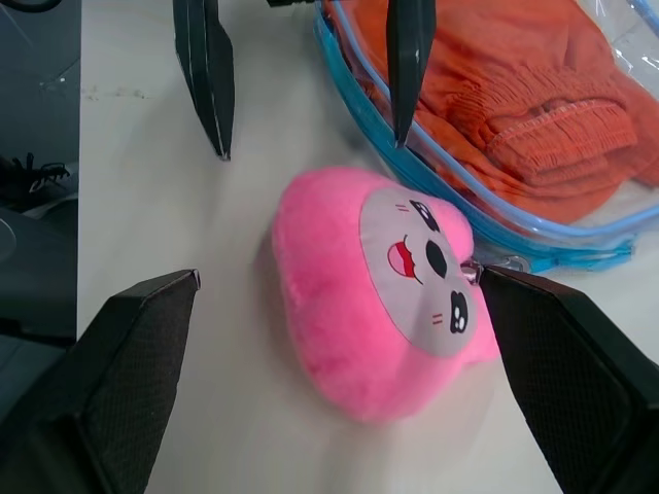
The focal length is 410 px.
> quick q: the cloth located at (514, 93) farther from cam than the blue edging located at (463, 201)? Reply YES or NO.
YES
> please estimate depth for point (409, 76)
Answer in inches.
about 5.5 in
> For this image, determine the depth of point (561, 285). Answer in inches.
about 3.1 in
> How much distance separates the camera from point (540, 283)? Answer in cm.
about 8.1 cm
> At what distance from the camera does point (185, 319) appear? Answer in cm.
about 9.5 cm
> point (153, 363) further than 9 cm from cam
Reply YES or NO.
NO
